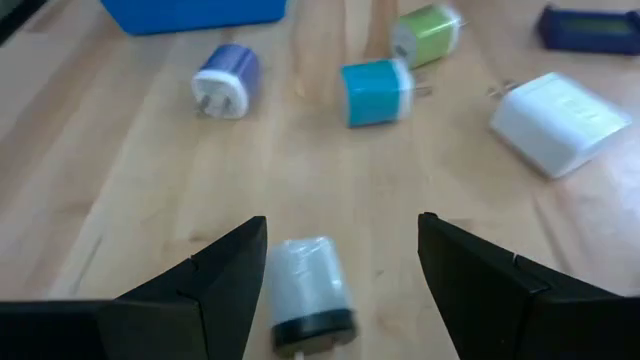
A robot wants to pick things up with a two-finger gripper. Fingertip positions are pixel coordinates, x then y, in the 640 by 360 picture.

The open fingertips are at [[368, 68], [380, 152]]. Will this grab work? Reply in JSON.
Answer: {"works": true}

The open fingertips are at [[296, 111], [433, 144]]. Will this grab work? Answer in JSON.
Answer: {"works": false, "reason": "slips"}

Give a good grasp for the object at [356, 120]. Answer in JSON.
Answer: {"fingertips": [[311, 88], [439, 122]]}

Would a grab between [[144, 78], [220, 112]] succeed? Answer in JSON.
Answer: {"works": false, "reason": "finger_hits_object"}

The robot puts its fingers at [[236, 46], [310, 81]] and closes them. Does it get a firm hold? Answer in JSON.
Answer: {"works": false, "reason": "misses"}

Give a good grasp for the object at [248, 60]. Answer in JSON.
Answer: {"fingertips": [[190, 86], [280, 100]]}

